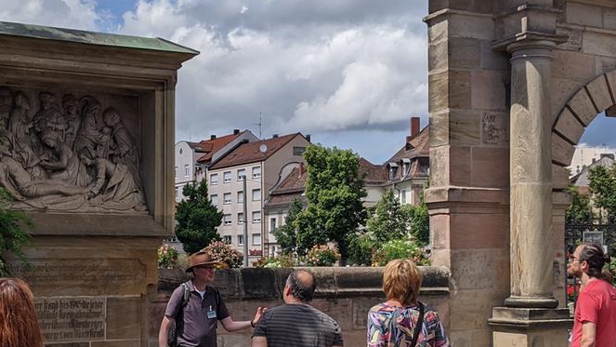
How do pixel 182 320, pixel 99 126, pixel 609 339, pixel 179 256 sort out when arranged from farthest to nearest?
pixel 179 256
pixel 99 126
pixel 182 320
pixel 609 339

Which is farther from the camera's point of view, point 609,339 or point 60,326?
point 60,326

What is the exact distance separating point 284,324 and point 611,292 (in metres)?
2.46

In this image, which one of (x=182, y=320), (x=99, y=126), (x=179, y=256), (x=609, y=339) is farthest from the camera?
(x=179, y=256)

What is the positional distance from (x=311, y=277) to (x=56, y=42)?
460 cm

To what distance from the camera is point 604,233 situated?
16155 millimetres

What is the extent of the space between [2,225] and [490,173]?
6.29 m

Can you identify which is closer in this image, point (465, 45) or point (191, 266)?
point (191, 266)

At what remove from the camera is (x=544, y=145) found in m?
12.8

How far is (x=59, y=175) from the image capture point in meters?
10.4

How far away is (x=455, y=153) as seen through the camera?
42.4 ft

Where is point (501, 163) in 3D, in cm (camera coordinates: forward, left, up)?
(1320, -237, 12)

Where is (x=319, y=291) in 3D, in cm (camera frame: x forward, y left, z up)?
(1191, -12, -132)

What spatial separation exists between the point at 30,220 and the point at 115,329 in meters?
1.46

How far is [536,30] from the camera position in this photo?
12.7 meters

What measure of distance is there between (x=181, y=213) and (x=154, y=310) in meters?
66.0

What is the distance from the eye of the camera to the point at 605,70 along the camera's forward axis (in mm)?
14072

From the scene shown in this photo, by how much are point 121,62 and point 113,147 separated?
0.94 m

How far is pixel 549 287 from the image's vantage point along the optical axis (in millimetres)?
12661

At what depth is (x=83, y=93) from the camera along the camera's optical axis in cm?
1062

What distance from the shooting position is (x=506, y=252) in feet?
43.3

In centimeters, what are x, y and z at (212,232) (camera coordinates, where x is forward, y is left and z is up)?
(7744, 699, -427)

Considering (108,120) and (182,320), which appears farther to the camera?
(108,120)
